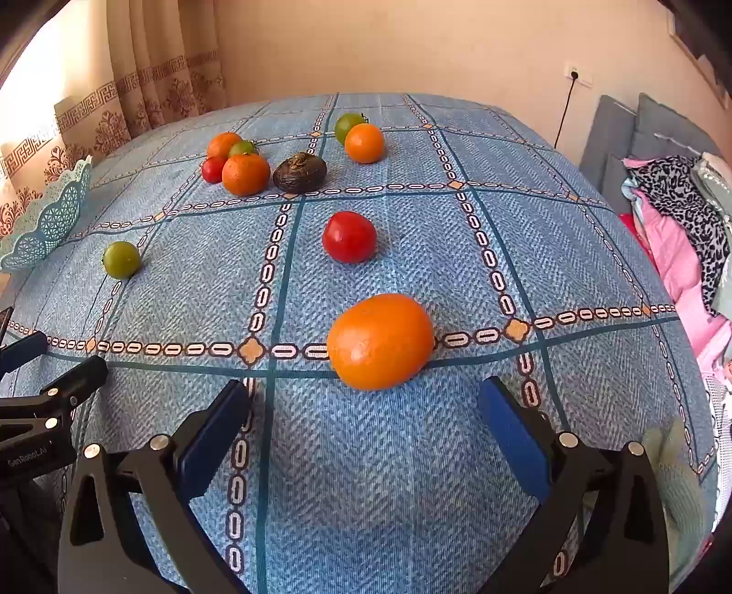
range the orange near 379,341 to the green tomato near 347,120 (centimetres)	23.2
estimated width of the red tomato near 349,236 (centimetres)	2.8
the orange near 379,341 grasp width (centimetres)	4.0
